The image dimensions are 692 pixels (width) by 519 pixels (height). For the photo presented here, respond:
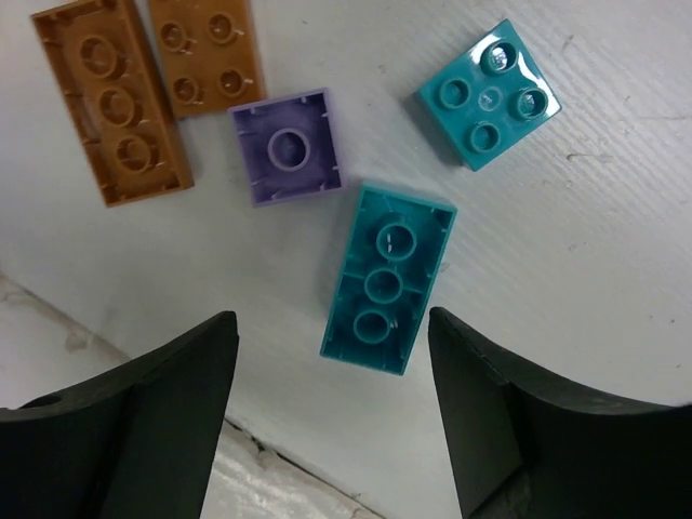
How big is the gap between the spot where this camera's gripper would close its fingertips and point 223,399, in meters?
0.04

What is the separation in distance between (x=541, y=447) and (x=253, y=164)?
0.366 ft

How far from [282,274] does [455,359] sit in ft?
0.27

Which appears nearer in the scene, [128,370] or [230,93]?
[128,370]

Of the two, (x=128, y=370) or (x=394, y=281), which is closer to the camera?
(x=128, y=370)

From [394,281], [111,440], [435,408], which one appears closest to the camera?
[111,440]

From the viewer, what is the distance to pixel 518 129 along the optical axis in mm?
129

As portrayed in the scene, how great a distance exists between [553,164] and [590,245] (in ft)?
0.11

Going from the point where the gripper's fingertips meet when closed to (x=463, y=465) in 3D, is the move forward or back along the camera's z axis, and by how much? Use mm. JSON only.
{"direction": "back", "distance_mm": 45}

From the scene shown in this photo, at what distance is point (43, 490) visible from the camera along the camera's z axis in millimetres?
58

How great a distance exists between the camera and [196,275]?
0.17 meters

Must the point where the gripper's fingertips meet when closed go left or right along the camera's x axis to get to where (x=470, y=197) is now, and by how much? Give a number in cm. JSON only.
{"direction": "right", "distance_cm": 5.0}

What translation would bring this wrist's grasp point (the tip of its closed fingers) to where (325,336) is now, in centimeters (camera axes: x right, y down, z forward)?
(-0.3, 0.7, 0.2)

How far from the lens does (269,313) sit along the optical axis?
0.575 feet

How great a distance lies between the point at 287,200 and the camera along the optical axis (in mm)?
135

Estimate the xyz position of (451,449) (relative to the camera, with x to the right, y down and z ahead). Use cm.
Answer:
(2.8, 5.1, 11.7)

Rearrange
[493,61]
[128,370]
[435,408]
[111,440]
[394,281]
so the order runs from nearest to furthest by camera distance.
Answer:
[111,440] < [128,370] < [493,61] < [394,281] < [435,408]

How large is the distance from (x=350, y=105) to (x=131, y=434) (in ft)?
0.39

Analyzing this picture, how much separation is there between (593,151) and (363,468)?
164 mm

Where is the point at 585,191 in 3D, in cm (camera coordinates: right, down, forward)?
(8.5, -2.5, 15.2)

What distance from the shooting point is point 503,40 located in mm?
120

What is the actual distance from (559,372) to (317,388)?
102 mm

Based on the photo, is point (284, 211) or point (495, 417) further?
point (284, 211)

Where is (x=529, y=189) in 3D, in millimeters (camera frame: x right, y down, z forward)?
(65, -26, 153)

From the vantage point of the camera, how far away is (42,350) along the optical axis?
0.19 metres

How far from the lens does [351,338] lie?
6.08 inches

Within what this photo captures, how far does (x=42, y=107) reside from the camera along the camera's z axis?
6.08 inches
